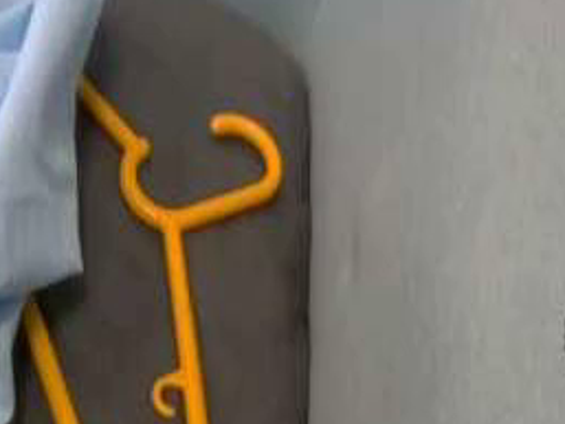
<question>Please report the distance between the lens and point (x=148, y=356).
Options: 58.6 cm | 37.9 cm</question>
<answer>37.9 cm</answer>
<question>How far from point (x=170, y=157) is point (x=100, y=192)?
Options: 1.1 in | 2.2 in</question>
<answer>2.2 in</answer>
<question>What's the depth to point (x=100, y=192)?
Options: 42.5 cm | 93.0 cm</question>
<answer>42.5 cm</answer>
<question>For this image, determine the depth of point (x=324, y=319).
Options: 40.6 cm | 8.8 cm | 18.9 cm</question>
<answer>40.6 cm</answer>
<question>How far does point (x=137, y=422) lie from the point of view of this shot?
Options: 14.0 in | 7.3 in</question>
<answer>14.0 in</answer>
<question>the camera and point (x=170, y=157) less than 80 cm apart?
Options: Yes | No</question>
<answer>Yes</answer>
